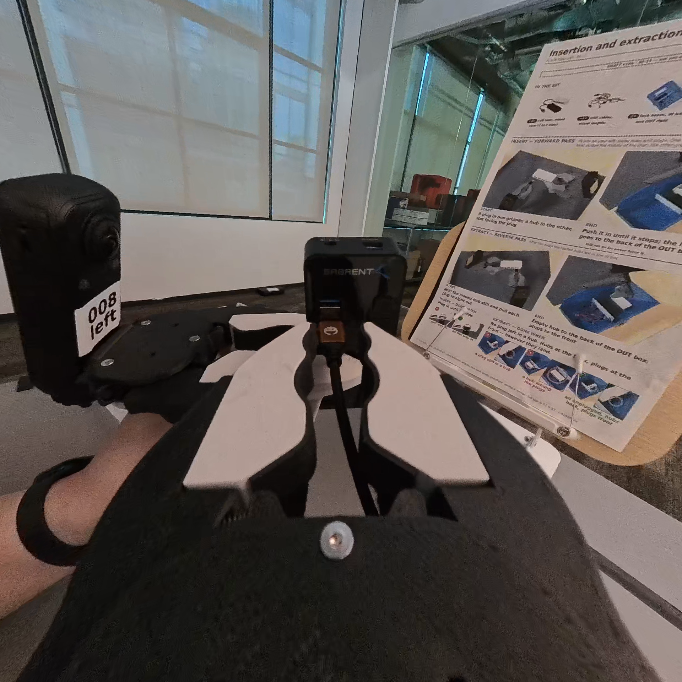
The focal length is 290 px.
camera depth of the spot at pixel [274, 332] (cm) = 19
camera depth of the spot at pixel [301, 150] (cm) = 296
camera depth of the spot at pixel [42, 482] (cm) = 18
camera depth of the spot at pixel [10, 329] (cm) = 191
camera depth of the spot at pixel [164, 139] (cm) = 222
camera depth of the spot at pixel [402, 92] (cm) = 296
